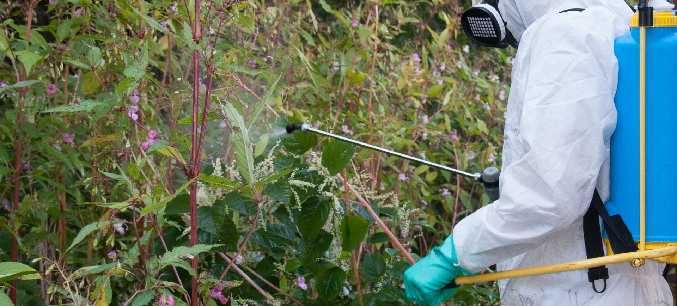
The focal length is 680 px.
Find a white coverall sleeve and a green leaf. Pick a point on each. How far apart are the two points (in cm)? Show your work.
White coverall sleeve: pixel (549, 141), depth: about 118.6 cm
Green leaf: pixel (241, 144), depth: about 115.2 cm
Difference across the image: about 53.0 cm
Depth difference = 118.6 - 115.2 = 3.4 cm
Straight-line distance = sqrt(difference across the image^2 + depth difference^2) = sqrt(53.0^2 + 3.4^2) = 53.1 cm
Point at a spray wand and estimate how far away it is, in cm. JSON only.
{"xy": [479, 177], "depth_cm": 148.9}
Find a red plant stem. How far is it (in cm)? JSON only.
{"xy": [378, 220], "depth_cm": 158.6}
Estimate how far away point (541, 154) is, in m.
1.192
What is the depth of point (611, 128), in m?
1.202
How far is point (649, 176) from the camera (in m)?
1.193
